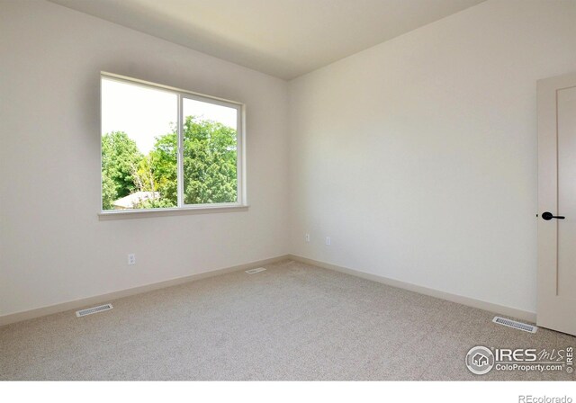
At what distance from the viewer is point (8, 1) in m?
2.58

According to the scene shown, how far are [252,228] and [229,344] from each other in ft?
7.59

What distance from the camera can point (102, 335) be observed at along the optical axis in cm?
236

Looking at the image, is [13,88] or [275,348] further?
[13,88]

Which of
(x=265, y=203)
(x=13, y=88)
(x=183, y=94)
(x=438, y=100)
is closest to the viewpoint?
(x=13, y=88)

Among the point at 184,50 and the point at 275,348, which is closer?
the point at 275,348

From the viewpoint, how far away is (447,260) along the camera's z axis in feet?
10.3

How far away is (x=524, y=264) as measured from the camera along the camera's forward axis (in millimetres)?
2652

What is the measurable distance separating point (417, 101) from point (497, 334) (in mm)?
2401

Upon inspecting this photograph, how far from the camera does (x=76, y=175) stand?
9.71 ft

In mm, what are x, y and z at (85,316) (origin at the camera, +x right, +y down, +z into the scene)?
(-1869, 1061, 2744)

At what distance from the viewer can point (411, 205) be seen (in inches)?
134

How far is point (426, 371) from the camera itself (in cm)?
188

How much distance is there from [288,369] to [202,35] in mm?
3465

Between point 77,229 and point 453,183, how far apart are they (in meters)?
3.84

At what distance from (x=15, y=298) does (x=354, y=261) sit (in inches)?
142

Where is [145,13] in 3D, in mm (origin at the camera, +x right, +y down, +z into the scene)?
(-1429, -1880, 2973)

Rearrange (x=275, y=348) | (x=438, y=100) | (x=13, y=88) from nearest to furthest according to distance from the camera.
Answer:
(x=275, y=348) < (x=13, y=88) < (x=438, y=100)

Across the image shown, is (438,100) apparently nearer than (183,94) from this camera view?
Yes

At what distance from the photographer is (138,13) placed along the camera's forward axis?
2975 mm

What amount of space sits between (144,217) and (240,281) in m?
1.39

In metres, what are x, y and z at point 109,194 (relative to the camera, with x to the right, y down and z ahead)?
(-1.95, -0.07, 3.23)

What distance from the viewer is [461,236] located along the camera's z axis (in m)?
3.03
